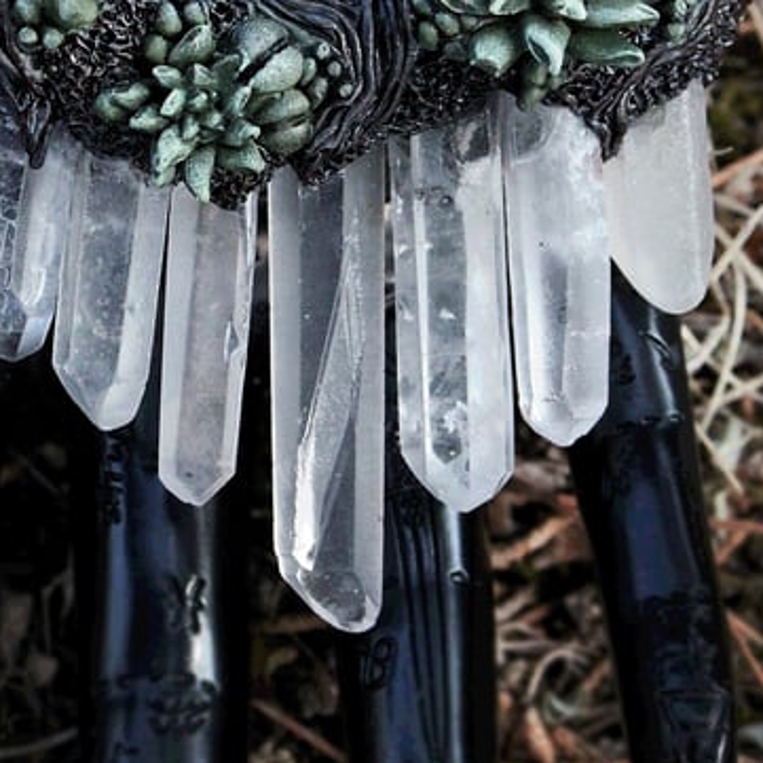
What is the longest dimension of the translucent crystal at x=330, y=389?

About 52 mm.

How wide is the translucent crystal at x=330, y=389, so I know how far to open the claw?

About 13 mm.

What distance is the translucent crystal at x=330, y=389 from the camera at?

About 270 mm.

